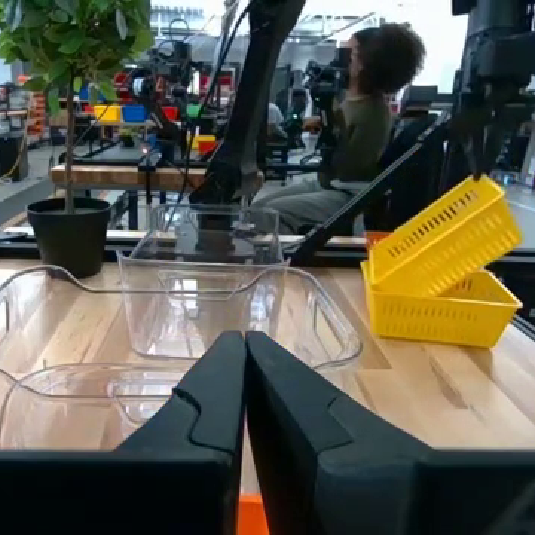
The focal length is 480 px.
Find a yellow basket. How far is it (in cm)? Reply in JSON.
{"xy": [459, 235], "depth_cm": 53.6}
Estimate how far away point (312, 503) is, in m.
0.06
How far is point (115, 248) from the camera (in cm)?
80.8
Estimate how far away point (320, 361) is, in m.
0.50
